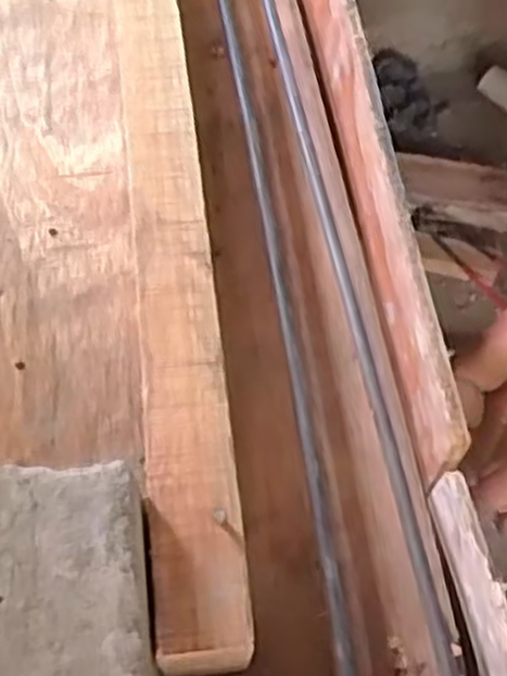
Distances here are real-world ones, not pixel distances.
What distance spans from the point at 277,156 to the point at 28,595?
27.3cm

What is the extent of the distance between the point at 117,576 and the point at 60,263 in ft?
0.661

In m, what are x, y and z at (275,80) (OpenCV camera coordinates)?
(0.013, -0.150, 0.494)

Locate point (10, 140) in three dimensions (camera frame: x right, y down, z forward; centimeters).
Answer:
(-13.7, -11.1, 47.6)

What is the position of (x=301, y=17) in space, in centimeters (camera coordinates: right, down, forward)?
(3.0, -20.0, 53.0)

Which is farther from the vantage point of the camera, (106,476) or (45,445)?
(45,445)

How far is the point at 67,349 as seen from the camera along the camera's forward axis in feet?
1.332

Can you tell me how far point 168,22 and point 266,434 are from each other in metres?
0.227

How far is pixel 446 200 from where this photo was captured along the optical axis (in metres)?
1.555

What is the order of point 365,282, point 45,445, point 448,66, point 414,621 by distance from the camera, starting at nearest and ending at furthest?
point 414,621
point 45,445
point 365,282
point 448,66

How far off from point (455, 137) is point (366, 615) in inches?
56.42

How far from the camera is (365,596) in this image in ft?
1.136

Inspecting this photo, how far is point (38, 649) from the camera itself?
0.262m

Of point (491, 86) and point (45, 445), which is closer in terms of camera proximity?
point (45, 445)

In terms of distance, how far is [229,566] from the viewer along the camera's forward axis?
30.2cm

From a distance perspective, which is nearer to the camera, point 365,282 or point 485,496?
point 485,496

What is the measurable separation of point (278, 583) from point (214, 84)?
29.2cm

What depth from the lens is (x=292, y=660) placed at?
331 millimetres

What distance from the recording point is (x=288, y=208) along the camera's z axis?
0.444m

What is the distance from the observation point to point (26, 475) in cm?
29.0

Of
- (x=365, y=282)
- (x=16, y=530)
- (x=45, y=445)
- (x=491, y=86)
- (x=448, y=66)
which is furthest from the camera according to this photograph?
(x=448, y=66)

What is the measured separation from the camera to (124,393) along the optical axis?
39.2 cm

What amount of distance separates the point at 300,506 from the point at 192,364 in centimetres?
8.0
